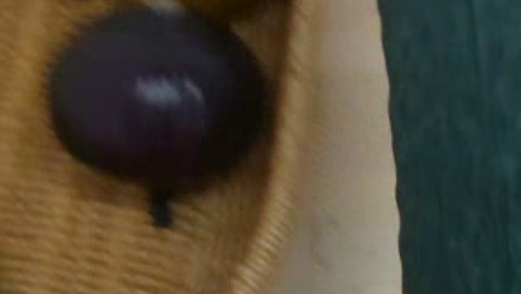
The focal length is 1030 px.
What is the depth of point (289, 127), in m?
0.35
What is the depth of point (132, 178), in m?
0.38
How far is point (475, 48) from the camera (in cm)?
20.3
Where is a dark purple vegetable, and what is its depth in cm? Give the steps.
Location: (158, 93)
Opposite edges: (68, 49), (250, 144)
Size in the image = √((250 - 68)² + (144 - 49)²) = 205 px
Physical size ≈ 7.2 cm
Distance from the camera = focal length × physical size / size in the image = 1030 × 7.2 / 205 = 36.2 cm
